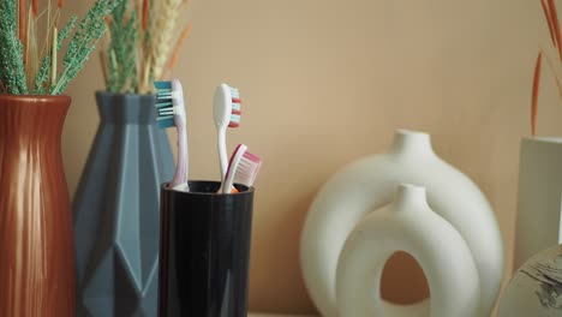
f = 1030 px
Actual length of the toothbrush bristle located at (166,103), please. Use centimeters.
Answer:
3.0 cm
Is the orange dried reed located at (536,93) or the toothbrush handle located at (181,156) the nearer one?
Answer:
the toothbrush handle
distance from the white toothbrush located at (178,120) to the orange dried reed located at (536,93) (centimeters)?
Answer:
28.2 cm
